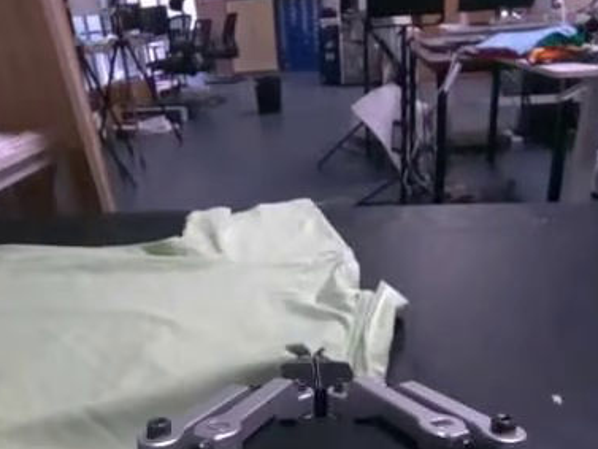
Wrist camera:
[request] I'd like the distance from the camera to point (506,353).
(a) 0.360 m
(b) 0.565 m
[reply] a
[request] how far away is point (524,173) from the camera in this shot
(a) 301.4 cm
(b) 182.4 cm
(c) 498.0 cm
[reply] a
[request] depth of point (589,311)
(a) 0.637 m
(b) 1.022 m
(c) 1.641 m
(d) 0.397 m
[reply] d
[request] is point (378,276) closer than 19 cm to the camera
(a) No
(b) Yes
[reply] a
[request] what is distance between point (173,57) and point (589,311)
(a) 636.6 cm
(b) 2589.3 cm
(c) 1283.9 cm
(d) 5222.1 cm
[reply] a
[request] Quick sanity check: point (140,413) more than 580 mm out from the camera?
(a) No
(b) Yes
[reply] a
